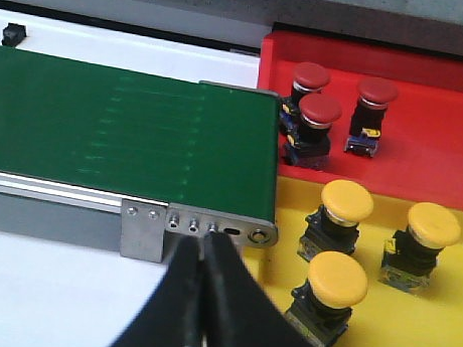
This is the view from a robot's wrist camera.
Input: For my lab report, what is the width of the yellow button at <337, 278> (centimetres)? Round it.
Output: About 4 centimetres
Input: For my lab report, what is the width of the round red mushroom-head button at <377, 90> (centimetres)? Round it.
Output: About 4 centimetres
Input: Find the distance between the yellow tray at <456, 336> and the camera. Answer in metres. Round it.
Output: About 0.37 metres
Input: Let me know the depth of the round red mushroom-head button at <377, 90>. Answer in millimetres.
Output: About 468 millimetres
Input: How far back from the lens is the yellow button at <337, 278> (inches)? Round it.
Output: About 12 inches
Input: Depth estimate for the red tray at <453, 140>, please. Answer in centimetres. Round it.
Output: About 55 centimetres
